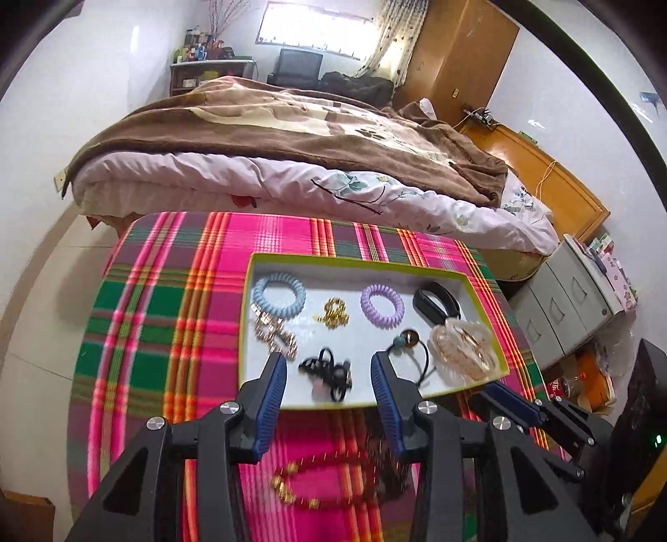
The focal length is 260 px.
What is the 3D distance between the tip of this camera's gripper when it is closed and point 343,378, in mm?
78

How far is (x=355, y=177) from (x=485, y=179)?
31.37 inches

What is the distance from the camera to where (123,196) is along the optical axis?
450mm

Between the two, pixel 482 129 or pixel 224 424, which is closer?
pixel 224 424

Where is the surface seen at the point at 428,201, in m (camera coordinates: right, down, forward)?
(0.274, -0.253, 0.649)

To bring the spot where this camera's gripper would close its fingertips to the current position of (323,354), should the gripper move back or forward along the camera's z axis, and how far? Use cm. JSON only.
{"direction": "forward", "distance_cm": 8.5}

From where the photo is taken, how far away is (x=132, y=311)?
7.94 inches

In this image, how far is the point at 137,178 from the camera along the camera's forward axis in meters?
0.436

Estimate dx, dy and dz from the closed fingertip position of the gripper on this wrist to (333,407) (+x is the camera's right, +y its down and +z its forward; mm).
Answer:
(2, 49, 42)

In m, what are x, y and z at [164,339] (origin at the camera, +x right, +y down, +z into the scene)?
(-0.153, 0.044, 0.197)

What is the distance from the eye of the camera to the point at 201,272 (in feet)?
0.836

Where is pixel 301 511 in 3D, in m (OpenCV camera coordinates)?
(-0.022, 0.167, 0.140)

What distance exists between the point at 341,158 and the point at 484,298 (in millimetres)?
536

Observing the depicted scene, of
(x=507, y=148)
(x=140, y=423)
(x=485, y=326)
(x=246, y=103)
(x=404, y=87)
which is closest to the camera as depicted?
(x=140, y=423)

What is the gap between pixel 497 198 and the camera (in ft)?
2.680

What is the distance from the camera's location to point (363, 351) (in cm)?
24.5

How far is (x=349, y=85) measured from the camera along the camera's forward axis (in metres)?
1.763

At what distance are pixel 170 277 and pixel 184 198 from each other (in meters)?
0.401

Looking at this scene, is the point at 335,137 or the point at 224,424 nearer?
the point at 224,424

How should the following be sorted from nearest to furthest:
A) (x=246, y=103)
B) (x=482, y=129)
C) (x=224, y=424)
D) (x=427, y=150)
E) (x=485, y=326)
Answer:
(x=224, y=424) → (x=485, y=326) → (x=246, y=103) → (x=427, y=150) → (x=482, y=129)

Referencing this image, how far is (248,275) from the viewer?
22.9cm

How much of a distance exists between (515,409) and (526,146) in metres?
1.886

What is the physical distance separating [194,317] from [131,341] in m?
0.071

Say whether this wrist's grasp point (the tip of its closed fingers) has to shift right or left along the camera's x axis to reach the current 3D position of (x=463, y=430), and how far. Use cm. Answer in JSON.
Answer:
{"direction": "right", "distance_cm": 4.6}

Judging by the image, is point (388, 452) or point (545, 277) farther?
point (545, 277)

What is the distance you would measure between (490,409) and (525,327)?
1086 millimetres

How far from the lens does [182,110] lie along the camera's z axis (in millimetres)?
541
